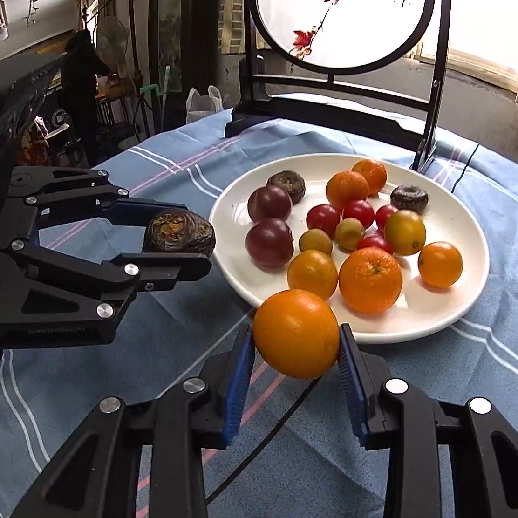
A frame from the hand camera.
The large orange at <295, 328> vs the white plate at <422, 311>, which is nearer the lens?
The large orange.

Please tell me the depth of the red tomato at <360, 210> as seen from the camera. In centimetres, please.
About 25.9 cm.

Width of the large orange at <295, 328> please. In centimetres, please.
About 3.5 cm.

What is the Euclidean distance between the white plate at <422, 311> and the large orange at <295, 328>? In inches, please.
About 5.3 in.

